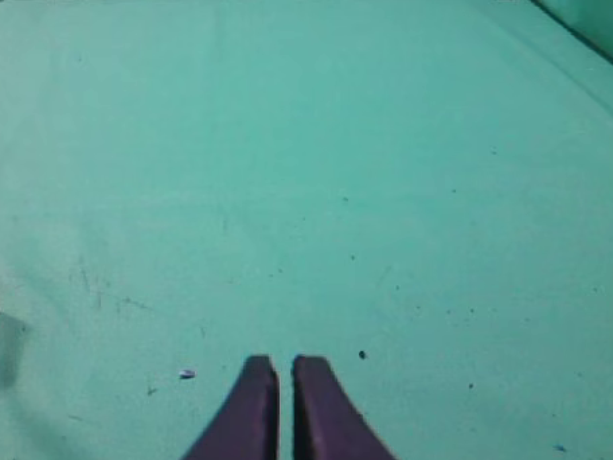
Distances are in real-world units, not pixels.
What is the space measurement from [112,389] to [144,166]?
0.549ft

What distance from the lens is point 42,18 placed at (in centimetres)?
59.7

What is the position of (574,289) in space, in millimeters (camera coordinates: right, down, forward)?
(120, 27, 302)

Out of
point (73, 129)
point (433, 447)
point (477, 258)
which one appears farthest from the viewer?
point (73, 129)

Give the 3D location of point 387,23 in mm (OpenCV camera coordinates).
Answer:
(68, -172, 551)

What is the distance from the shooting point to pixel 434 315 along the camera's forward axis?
292mm

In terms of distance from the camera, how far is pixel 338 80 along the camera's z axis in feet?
1.556

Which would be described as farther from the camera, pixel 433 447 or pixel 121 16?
pixel 121 16

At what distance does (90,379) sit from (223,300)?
0.067 meters

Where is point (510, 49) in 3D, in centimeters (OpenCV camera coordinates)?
(15.4, -13.7, 50.4)

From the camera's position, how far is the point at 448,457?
239 millimetres

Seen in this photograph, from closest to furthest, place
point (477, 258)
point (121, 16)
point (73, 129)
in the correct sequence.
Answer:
point (477, 258) < point (73, 129) < point (121, 16)

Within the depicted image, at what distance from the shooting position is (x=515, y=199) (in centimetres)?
35.5

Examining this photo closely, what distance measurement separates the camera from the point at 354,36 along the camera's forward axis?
0.532 metres

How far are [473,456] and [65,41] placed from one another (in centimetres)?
47.6

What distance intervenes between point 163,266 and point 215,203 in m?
0.056

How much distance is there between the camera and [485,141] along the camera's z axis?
40.2cm

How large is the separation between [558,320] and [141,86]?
1.094ft

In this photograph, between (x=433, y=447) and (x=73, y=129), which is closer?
(x=433, y=447)

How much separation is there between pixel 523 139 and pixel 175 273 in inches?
8.88

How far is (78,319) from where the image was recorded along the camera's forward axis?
0.976ft

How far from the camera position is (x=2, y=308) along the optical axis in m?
0.305

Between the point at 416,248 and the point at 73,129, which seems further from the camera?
the point at 73,129
